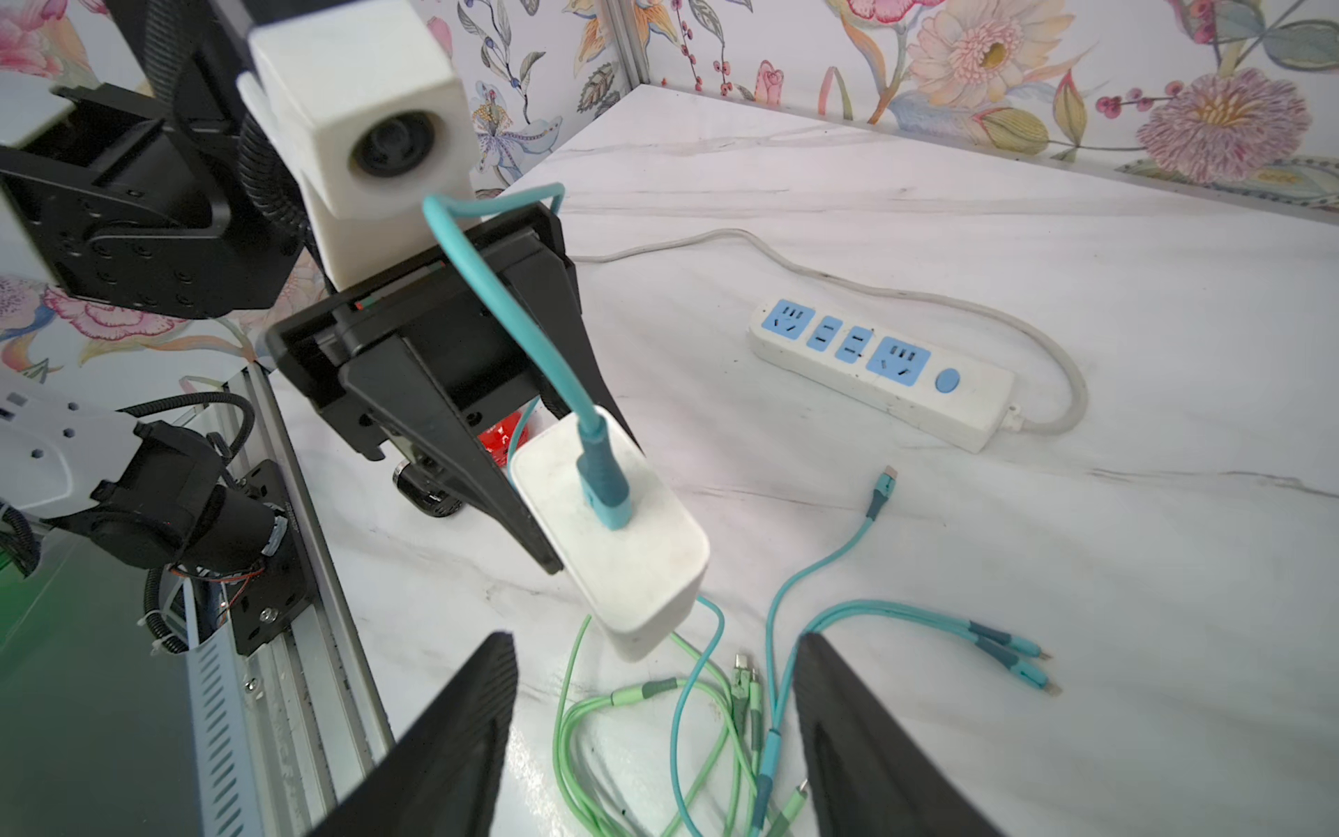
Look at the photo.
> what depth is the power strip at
344 mm
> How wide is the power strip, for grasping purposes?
54 mm
